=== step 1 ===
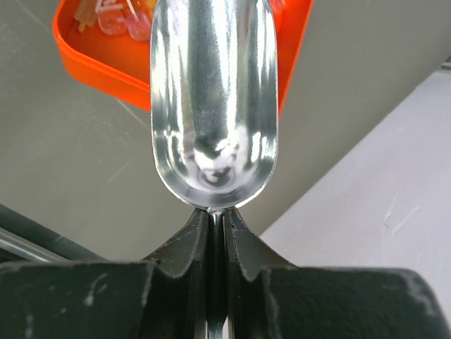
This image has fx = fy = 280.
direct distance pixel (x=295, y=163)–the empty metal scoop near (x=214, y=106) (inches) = 14.3
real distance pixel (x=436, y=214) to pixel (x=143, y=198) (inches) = 16.6
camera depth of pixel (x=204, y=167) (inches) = 4.9
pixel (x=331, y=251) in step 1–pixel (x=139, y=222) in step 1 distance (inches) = 12.1
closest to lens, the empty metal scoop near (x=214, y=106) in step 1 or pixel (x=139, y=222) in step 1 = empty metal scoop near (x=214, y=106) in step 1
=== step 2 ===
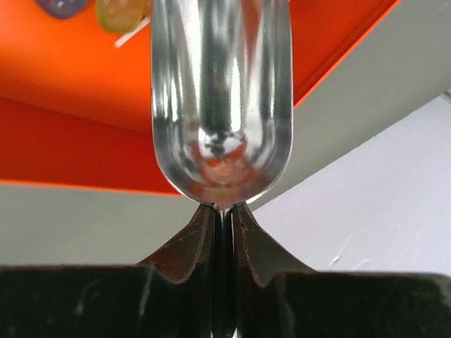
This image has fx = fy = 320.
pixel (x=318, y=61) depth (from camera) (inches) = 6.8
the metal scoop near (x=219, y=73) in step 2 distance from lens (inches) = 4.9
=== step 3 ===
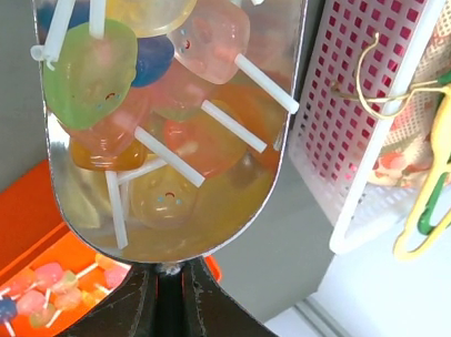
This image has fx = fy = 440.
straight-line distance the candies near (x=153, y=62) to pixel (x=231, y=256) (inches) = 16.2
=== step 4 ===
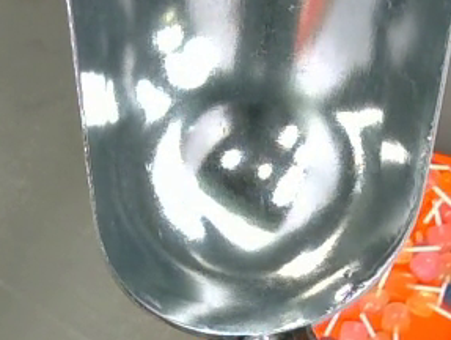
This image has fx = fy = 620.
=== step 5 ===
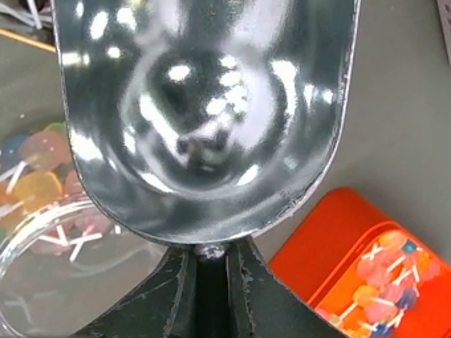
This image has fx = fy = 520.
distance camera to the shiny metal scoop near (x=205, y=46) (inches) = 4.4
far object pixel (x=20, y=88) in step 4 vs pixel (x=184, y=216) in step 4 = pixel (x=20, y=88) in step 4
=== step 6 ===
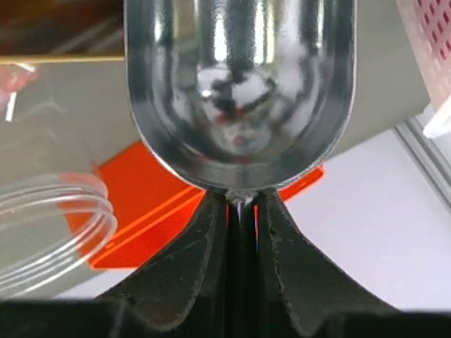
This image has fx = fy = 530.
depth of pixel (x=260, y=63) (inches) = 4.6
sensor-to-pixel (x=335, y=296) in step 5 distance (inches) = 18.0
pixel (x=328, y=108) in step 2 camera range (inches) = 12.8
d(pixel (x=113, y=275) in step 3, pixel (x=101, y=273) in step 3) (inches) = 0.4
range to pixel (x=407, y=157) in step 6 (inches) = 31.0
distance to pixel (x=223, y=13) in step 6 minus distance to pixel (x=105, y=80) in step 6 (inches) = -7.5
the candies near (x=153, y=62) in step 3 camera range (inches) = 4.4
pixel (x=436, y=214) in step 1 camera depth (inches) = 15.7
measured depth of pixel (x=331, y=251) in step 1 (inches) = 17.8
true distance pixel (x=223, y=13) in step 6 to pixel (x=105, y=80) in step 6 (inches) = 8.0
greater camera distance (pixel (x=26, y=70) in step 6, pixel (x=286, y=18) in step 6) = pixel (x=26, y=70) in step 6
